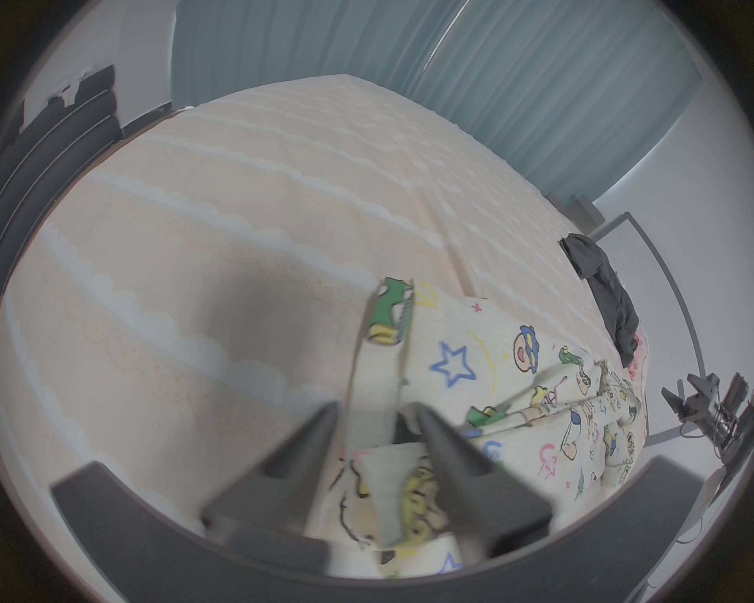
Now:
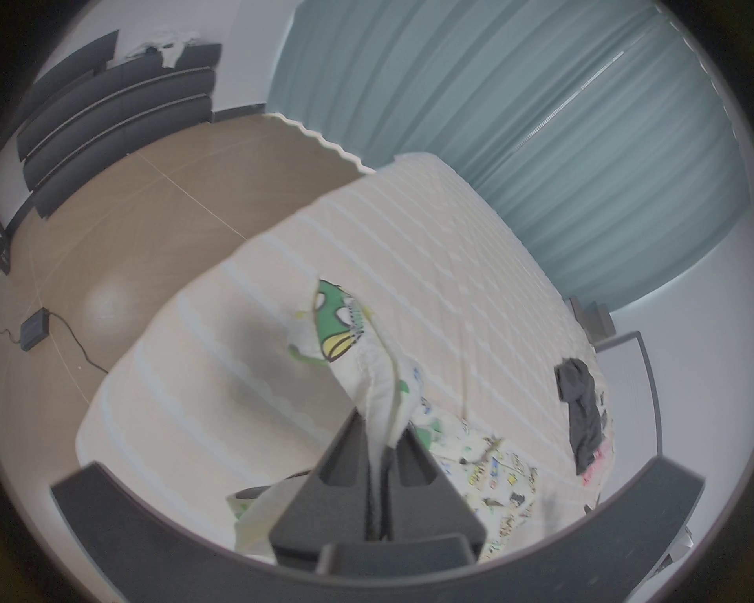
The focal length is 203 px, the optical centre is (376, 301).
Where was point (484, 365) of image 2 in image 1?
[463, 208]
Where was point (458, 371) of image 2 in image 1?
[416, 205]
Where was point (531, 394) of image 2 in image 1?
[547, 261]
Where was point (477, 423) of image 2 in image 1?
[485, 281]
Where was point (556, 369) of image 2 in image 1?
[561, 242]
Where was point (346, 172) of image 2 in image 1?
hidden
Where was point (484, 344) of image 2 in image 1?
[452, 188]
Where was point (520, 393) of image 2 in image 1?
[532, 255]
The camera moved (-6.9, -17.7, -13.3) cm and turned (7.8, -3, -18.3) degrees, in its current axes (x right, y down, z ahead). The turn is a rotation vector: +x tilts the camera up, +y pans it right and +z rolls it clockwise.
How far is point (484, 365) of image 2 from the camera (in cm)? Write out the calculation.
In image 1: (463, 208)
Lens distortion: too large to triangulate
Estimated depth ≈ 37.9 cm
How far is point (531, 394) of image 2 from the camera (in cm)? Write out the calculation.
In image 1: (547, 261)
Lens distortion: too large to triangulate
Estimated depth ≈ 43.5 cm
